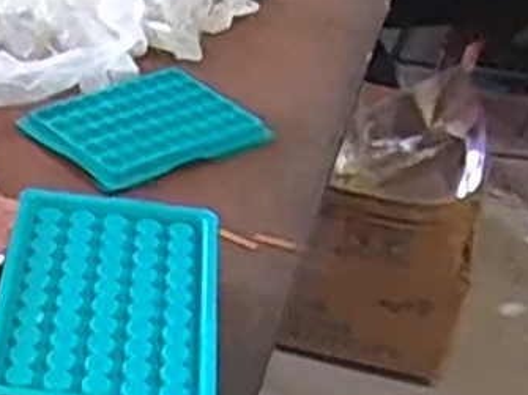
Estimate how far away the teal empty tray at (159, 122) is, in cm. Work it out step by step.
Opposite edges: (17, 124), (272, 139)
Real size ≈ 15.5 cm
Size in pixels = √((272 − 17)² + (139 − 124)²) = 255 px
Focal length ≈ 1050 px
Distance from the camera = focal length × real size / size in pixels = 1050 × 15.5 / 255 = 63.8 cm
